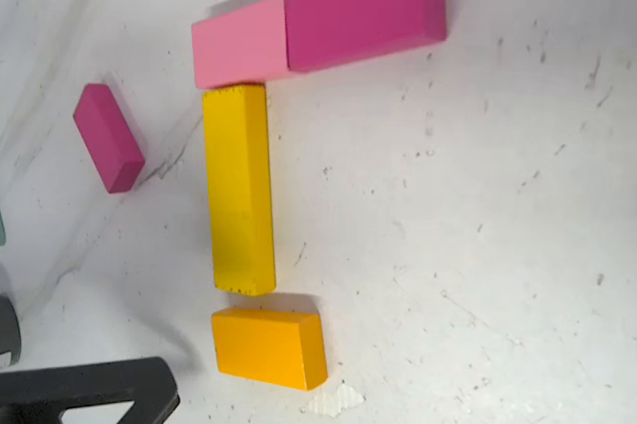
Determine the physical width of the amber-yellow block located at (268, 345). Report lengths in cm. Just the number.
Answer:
3.2
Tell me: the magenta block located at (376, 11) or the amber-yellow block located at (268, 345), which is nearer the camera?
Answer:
magenta block
